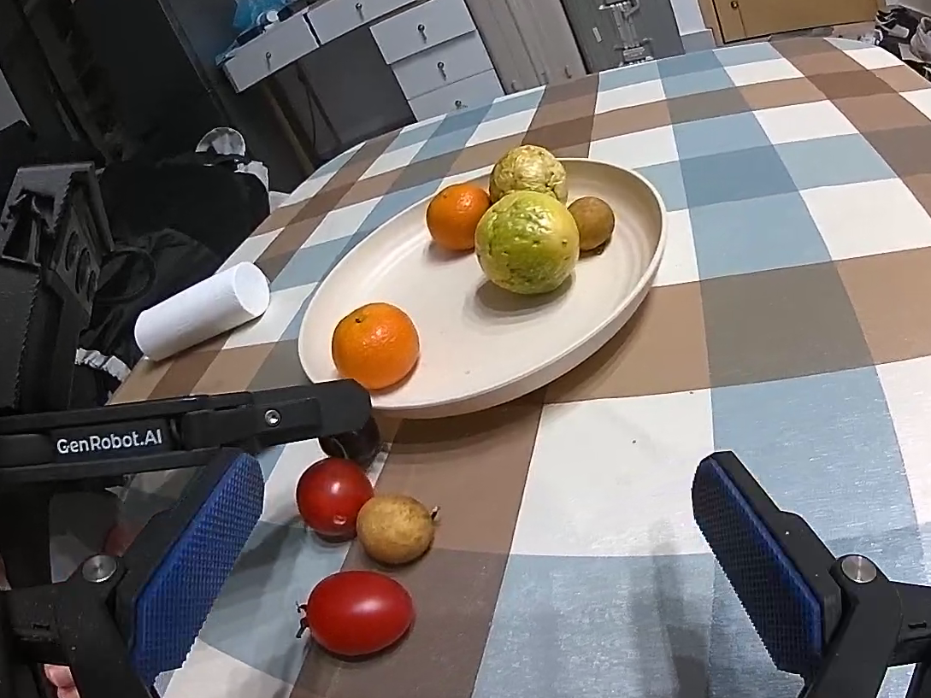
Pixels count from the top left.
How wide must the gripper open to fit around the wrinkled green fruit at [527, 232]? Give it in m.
0.048
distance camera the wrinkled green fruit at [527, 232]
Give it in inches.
9.2
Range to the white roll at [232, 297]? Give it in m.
0.361
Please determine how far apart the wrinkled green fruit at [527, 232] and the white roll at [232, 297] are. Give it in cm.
24.2
